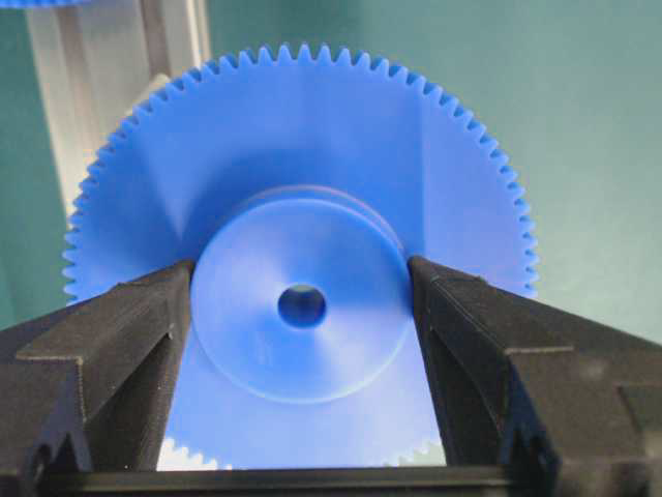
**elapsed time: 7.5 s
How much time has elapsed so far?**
7.5 seconds.

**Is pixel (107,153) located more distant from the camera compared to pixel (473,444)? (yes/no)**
Yes.

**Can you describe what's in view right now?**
I see a blue toothed gear with a round raised hub and a hole in its center, held between my two dark gripper fingers above a green surface, with a metallic bar behind it.

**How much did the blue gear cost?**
I can't tell what the gear cost from a photo.

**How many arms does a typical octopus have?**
A typical octopus has eight arms.

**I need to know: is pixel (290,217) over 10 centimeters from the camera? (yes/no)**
Yes.

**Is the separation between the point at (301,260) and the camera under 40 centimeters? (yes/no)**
Yes.

